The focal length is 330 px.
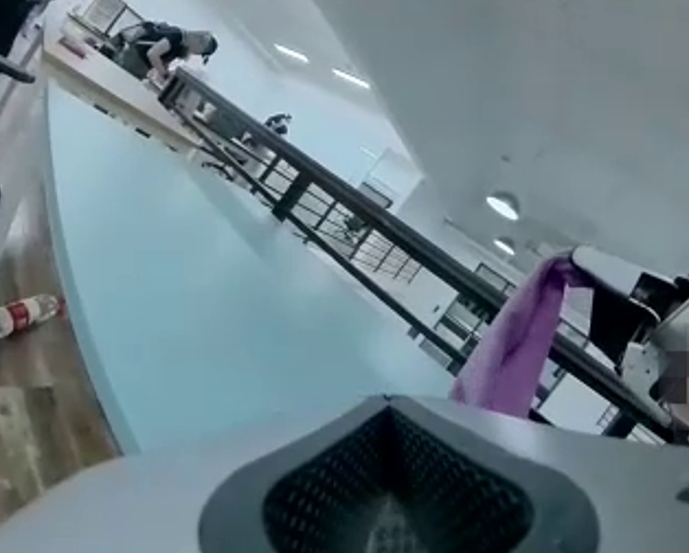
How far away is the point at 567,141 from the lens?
3326 mm

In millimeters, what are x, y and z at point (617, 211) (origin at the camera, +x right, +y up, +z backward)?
(3854, 814, -3677)

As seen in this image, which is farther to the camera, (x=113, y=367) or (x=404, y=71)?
(x=404, y=71)

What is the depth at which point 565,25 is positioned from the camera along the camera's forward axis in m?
2.073

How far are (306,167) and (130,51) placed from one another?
2.505 meters

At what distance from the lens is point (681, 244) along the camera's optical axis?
3177mm

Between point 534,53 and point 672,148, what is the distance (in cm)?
182.9

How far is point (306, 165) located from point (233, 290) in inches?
36.26

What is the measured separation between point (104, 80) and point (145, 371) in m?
1.534

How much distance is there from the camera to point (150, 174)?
677 millimetres

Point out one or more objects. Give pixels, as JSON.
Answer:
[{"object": "cloth", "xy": [518, 334]}]

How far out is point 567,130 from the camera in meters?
3.170

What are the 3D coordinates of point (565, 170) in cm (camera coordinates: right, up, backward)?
(304.7, 142.2, -379.4)

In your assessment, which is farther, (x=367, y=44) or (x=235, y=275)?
(x=367, y=44)

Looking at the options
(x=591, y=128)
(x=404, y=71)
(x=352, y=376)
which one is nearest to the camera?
(x=352, y=376)

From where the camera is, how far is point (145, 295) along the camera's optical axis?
0.353 meters

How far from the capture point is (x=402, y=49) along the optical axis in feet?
10.368

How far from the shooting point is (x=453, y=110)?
4161 millimetres
